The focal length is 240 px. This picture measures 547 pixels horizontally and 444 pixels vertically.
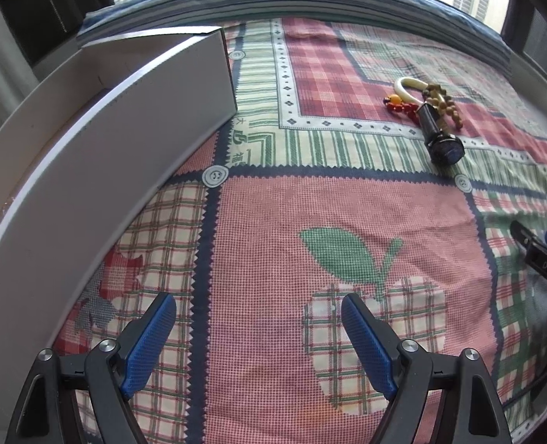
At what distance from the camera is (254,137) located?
21.8 cm

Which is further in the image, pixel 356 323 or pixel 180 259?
pixel 180 259

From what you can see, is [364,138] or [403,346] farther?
[364,138]

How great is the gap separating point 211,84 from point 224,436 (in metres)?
0.273

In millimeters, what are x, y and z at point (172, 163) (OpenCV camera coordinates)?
(-90, -54, 199)

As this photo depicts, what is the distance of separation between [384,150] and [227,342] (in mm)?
213

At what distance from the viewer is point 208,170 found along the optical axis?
0.203m

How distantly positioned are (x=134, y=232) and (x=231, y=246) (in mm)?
88

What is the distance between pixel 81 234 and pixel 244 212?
0.129m

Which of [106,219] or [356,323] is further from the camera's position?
[106,219]

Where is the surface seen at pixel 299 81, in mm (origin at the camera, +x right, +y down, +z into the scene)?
(35, -175, 265)

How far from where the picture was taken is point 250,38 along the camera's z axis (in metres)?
0.333

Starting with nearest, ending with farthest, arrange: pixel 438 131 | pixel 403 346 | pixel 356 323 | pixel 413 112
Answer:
pixel 403 346
pixel 356 323
pixel 438 131
pixel 413 112

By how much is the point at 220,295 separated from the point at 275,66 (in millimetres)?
301

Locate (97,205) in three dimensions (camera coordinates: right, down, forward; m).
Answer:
(-0.129, -0.013, 0.143)

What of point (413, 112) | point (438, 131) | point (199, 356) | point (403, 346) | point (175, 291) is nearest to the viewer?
point (403, 346)

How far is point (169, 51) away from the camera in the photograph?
0.136 meters

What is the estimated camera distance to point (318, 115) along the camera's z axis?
0.234 meters

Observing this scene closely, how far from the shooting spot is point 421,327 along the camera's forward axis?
13.9 centimetres

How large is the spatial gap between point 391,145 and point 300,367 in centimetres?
21.3

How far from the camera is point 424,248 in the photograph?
16.3cm

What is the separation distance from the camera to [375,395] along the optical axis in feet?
0.385

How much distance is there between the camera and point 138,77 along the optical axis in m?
0.121
